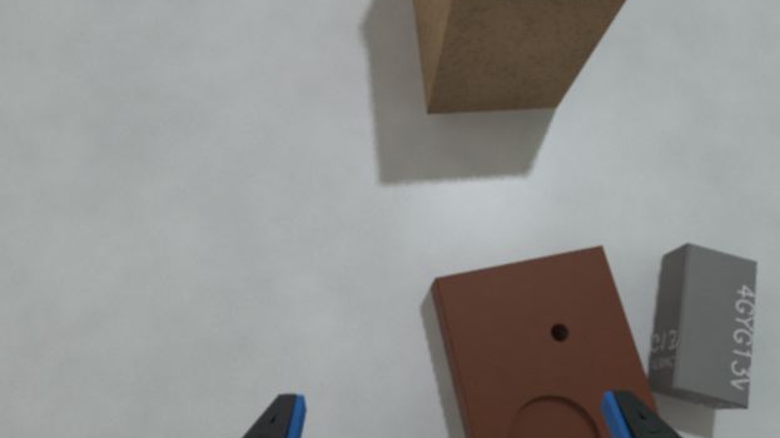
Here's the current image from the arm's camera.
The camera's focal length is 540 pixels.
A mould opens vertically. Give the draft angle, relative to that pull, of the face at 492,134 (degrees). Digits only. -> 90
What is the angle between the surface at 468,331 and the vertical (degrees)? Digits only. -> 90
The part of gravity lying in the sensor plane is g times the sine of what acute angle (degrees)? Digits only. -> 20
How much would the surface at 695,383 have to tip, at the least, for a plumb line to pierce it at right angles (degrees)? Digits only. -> 0
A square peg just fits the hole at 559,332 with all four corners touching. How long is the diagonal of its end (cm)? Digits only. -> 0.6
